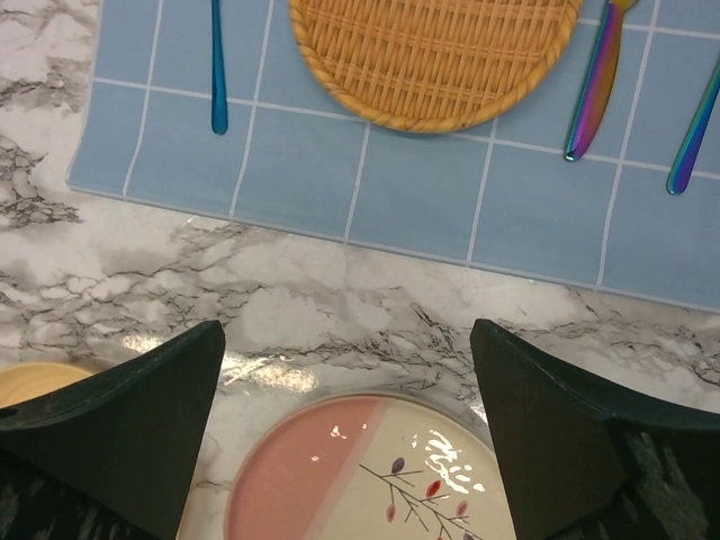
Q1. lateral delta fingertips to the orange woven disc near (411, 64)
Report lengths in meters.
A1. Right 0.038 meters.

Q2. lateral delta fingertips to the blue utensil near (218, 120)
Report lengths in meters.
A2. Left 0.094 meters.

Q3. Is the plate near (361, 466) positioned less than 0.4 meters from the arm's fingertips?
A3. Yes.

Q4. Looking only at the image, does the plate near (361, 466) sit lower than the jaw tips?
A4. Yes.

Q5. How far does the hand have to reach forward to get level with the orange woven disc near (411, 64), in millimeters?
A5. About 202 millimeters.

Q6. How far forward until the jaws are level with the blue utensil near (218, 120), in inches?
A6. About 7.9 inches.

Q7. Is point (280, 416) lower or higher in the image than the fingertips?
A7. Lower.

